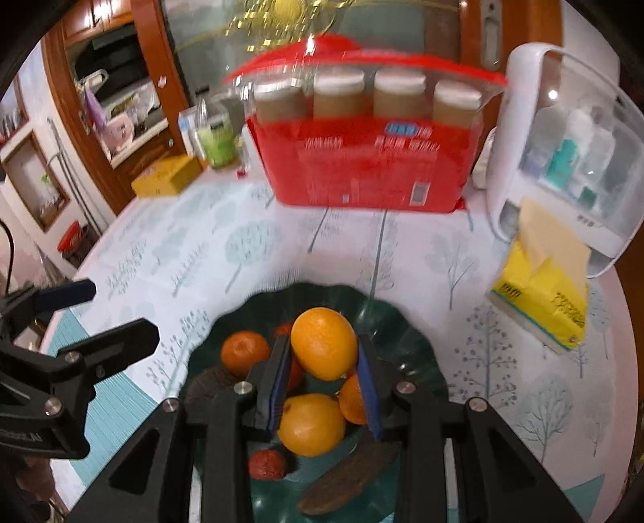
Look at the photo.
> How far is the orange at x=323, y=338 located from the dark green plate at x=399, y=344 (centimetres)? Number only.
12.6
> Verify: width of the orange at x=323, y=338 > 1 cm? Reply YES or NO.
YES
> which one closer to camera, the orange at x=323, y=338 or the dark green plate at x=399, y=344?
orange
